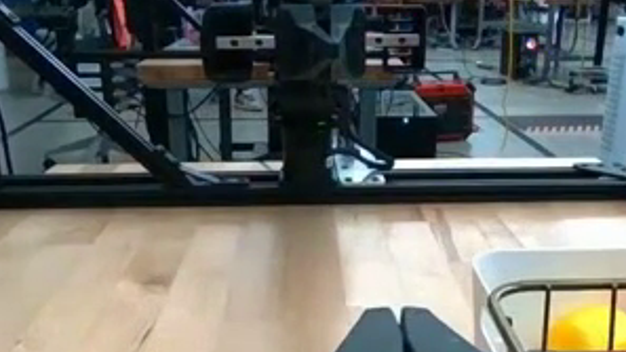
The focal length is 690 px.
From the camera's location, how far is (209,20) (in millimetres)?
576

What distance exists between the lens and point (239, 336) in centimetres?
48.2

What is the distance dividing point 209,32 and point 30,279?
0.863 feet

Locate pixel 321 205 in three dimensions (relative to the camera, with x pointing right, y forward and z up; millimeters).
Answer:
(10, 784, -34)

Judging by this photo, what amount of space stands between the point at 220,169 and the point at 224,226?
0.508 ft

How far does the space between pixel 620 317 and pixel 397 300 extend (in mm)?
188

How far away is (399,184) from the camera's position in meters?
0.80

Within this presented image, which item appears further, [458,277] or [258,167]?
[258,167]

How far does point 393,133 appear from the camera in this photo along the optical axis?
2.52m

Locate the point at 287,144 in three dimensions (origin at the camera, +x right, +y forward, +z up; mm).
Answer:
(-28, 760, 34)

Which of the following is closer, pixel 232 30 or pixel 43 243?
pixel 232 30

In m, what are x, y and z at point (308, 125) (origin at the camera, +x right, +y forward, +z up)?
(-0.004, 0.755, 0.054)

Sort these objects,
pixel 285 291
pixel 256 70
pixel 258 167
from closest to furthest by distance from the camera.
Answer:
pixel 285 291, pixel 256 70, pixel 258 167

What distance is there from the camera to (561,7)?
4602 millimetres

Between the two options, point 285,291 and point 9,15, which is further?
point 9,15

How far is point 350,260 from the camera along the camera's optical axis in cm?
62.4

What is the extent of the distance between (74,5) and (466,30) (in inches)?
122.93

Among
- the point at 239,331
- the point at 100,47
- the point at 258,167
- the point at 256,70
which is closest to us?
the point at 239,331

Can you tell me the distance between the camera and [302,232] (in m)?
0.70

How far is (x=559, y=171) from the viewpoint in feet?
2.74

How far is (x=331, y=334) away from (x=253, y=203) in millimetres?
327

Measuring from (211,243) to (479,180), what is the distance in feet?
1.09

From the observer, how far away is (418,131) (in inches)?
102.30
